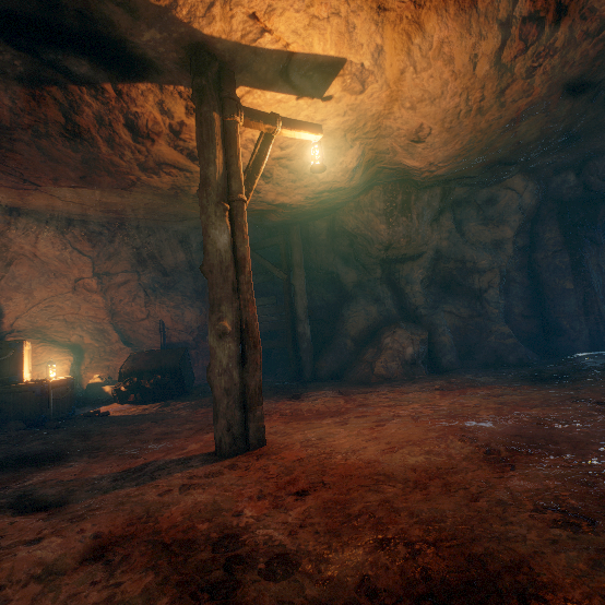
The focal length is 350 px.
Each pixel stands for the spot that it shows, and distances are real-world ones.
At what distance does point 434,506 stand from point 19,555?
2.48 m

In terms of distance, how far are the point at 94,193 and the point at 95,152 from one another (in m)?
2.66

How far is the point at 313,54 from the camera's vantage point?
480 centimetres

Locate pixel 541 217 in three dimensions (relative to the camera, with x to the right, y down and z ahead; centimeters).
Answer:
(718, -253, 1027)

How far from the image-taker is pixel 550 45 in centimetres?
471

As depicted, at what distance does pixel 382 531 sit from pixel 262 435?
7.14 ft

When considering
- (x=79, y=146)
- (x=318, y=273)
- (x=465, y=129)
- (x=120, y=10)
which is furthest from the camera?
(x=318, y=273)

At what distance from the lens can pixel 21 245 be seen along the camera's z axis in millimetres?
9763

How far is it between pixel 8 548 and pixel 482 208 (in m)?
11.0

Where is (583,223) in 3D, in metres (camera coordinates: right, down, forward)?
(8.45, -2.37, 10.22)

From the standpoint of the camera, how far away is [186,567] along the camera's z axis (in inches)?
74.4

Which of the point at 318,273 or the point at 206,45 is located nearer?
the point at 206,45

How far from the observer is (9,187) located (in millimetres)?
7737

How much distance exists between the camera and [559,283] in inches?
395

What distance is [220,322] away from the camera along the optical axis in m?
3.90

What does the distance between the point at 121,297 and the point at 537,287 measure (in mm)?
13617

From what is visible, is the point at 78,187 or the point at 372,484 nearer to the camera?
the point at 372,484

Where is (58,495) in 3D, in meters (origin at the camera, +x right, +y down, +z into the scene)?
(-2.17, 1.72, 3.18)

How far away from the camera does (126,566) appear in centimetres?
197

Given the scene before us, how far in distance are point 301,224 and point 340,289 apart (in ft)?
8.55

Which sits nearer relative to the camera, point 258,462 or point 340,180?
point 258,462

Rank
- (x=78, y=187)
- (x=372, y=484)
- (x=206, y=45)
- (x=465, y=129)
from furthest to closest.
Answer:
1. (x=78, y=187)
2. (x=465, y=129)
3. (x=206, y=45)
4. (x=372, y=484)

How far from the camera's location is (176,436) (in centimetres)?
496
